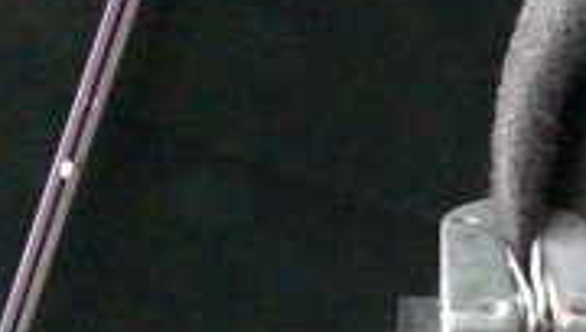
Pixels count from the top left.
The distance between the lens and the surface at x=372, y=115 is 115.1 cm.
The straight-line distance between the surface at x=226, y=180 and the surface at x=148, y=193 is 11.8 cm.
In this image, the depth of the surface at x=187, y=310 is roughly 123.5 cm.
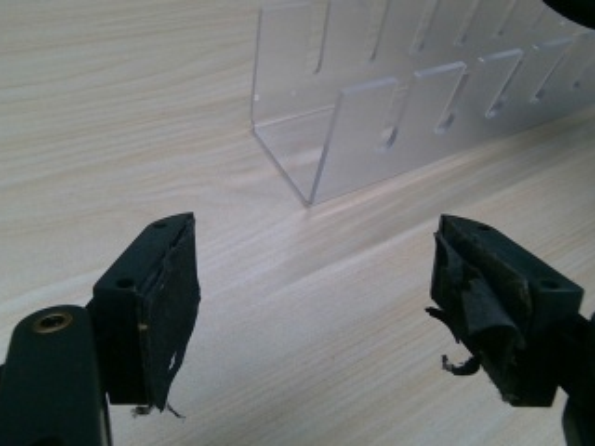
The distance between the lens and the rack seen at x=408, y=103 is 17.6 cm.
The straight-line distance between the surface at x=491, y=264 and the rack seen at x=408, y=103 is 11.4 cm.
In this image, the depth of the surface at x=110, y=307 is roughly 6.7 cm.
